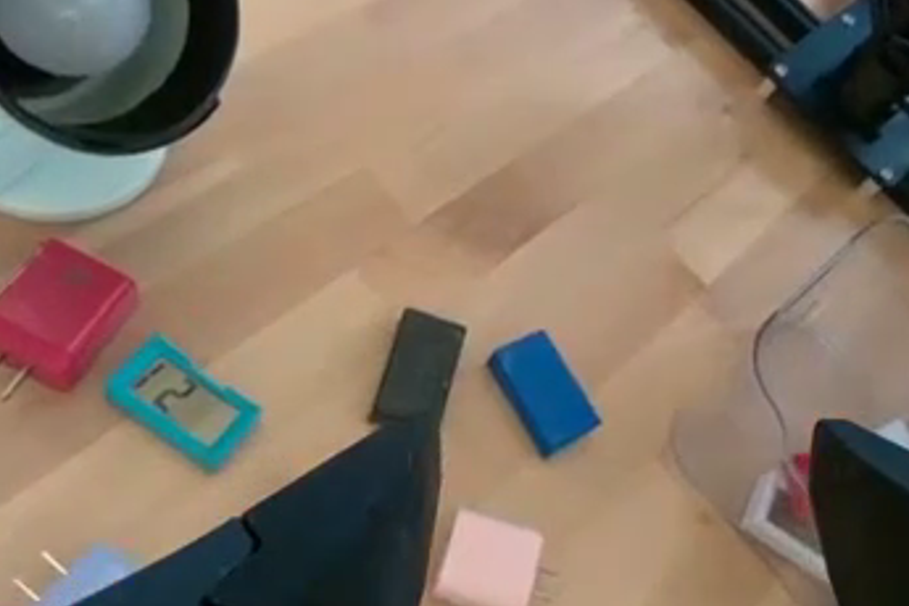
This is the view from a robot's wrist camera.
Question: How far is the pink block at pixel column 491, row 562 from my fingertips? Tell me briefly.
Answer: Something like 306 millimeters.

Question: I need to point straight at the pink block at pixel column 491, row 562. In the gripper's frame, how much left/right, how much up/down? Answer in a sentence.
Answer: It's 35 millimeters to the left and 193 millimeters down in the gripper's frame.

